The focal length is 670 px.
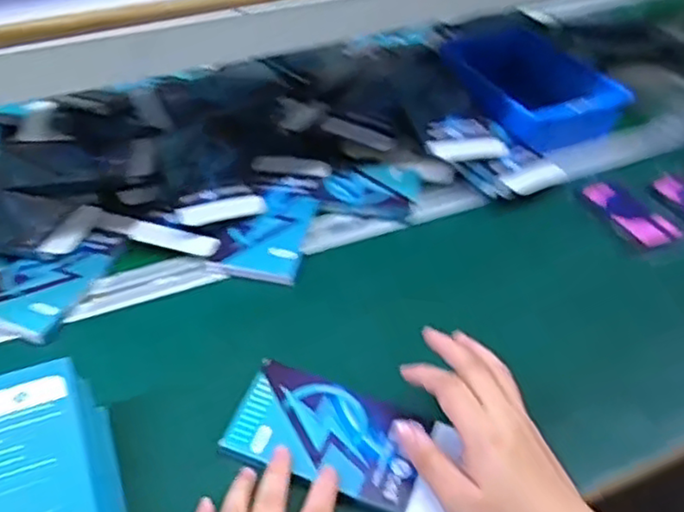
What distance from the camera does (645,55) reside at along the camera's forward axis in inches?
36.36

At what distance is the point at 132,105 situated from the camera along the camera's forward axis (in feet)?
2.34

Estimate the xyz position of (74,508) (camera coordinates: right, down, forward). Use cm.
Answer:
(-14.4, 13.6, 35.5)

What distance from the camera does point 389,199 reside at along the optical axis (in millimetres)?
647

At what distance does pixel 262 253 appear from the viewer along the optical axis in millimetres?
588

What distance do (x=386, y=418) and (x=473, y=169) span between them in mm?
296

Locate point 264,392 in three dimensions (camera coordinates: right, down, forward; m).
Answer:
(-0.055, 0.098, 0.476)

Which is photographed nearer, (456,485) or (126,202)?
(456,485)

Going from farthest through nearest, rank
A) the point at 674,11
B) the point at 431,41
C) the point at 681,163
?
the point at 674,11 > the point at 431,41 > the point at 681,163

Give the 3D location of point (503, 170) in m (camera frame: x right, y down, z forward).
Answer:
(0.159, -0.085, 0.670)

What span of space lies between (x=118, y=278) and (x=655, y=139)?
60.8 centimetres

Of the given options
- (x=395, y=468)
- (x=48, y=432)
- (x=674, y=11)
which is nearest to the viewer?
(x=48, y=432)

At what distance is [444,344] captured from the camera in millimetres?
466

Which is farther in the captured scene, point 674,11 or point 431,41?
point 674,11

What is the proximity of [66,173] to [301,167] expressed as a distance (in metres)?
0.23

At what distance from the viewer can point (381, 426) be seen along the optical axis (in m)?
0.46

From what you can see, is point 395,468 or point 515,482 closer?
point 515,482

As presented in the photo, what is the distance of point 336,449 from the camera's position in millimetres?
446

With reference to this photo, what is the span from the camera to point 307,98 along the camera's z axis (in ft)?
2.37

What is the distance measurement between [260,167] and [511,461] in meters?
0.38

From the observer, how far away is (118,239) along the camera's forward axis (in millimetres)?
597

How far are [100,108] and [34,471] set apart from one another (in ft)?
1.47

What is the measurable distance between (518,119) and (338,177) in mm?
197
